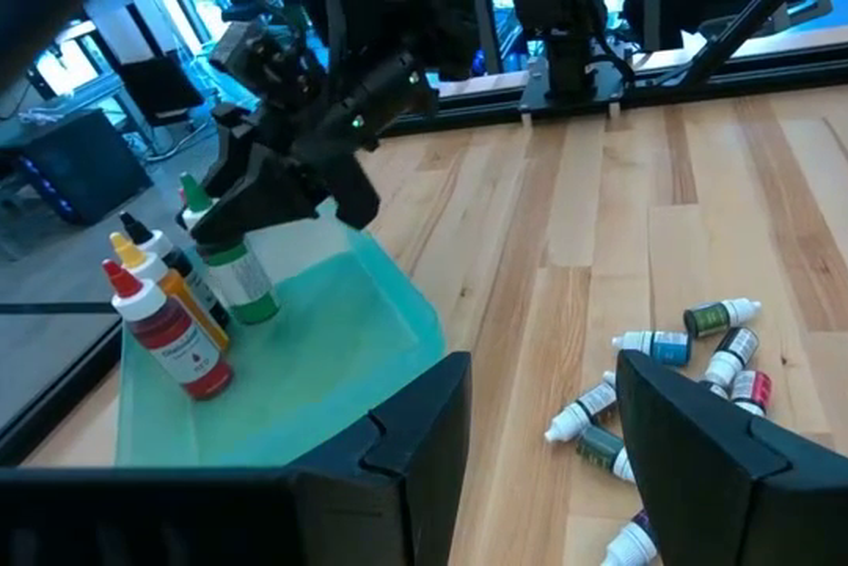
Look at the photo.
1. Would a line sliding down from the top of the photo reach the small dark food coloring bottle at pixel (x=149, y=241) before the red-capped dropper bottle at pixel (x=164, y=327)?
A) no
B) yes
B) yes
2. Stitching this image onto the right end of a panorama, would the red-capped dropper bottle at pixel (x=164, y=327) sit nearer the stitch line than the far edge?
A) no
B) yes
B) yes
3. Which of the red-capped dropper bottle at pixel (x=164, y=327) or the small dark food coloring bottle at pixel (x=149, y=241) leaves more empty space between itself and the top of the image?
A) the red-capped dropper bottle
B) the small dark food coloring bottle
A) the red-capped dropper bottle
